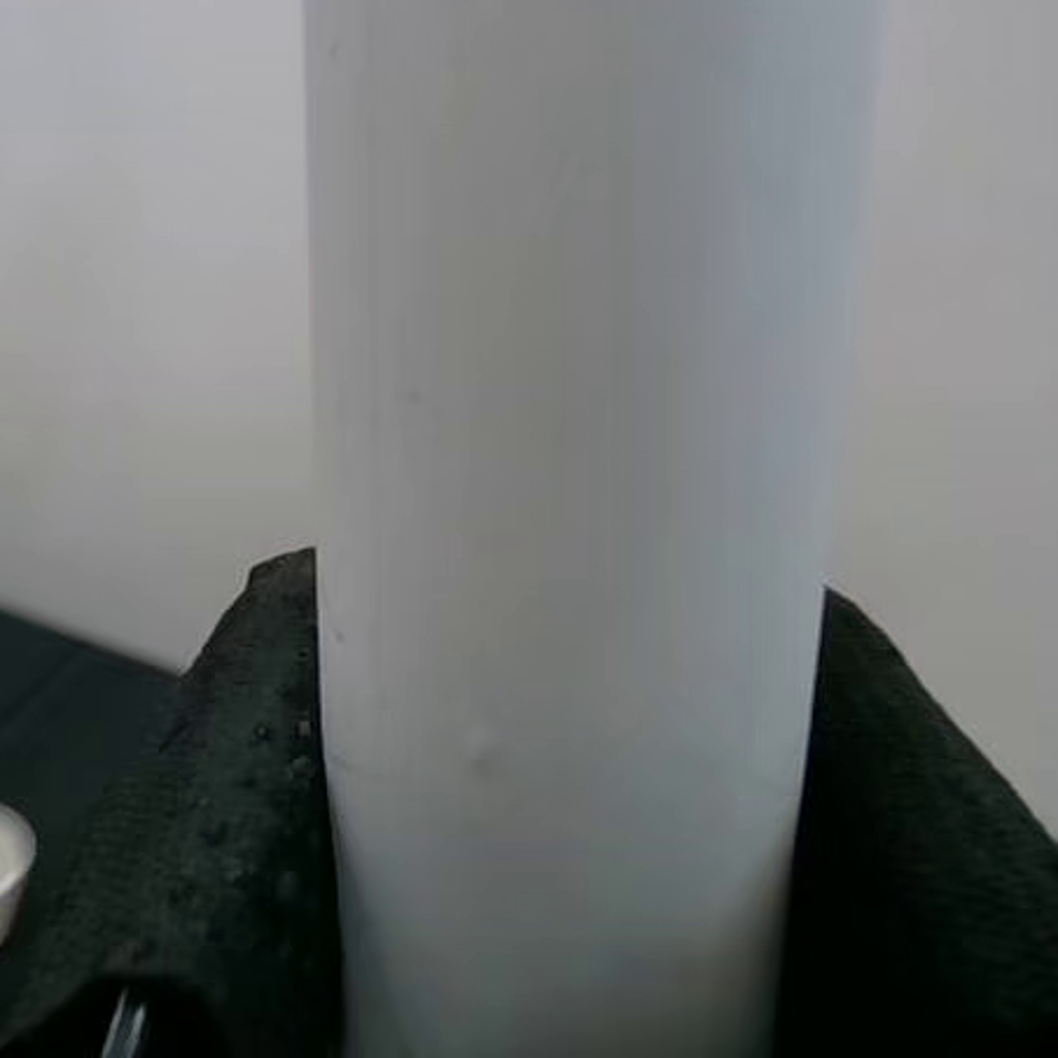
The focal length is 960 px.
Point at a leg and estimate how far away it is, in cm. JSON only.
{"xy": [580, 524], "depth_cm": 5.5}
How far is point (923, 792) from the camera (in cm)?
6.0
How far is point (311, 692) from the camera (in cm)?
6.8
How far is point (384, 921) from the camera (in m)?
0.06
